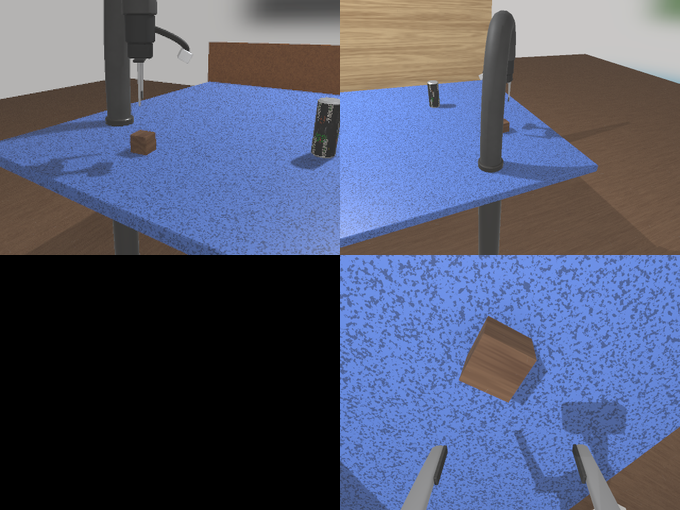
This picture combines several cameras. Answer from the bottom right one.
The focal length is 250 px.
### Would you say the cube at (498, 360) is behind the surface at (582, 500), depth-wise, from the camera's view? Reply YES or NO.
NO

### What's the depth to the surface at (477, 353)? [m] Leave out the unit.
0.189

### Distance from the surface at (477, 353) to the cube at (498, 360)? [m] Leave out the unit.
0.017

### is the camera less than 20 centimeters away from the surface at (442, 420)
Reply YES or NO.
NO

